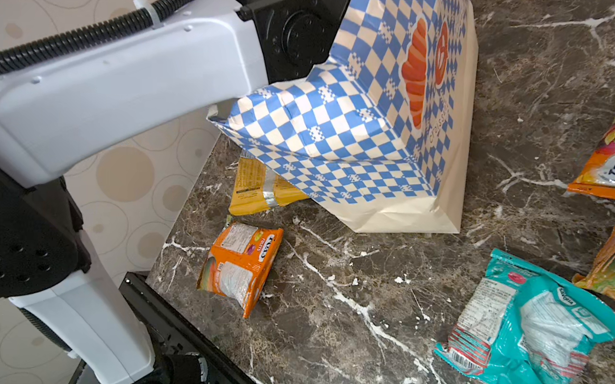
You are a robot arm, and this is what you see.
In this picture, how far from the camera is the point at (592, 340)?
=> ~25.6 centimeters
Find the distance between the point at (408, 29) and the camera.
=> ~25.5 centimeters
Going by depth from the camera, is the point at (317, 16) the nearer one relative to the point at (166, 185)?
=> Yes
Which is at a greater distance from the camera, the point at (275, 47) or the point at (5, 351)?
=> The point at (5, 351)
Length of the straight line joining the point at (322, 73) and the point at (317, 16)?
=> ~4.1 centimeters
What's the camera depth reading for the point at (322, 73)?
=> ~23.1 centimeters
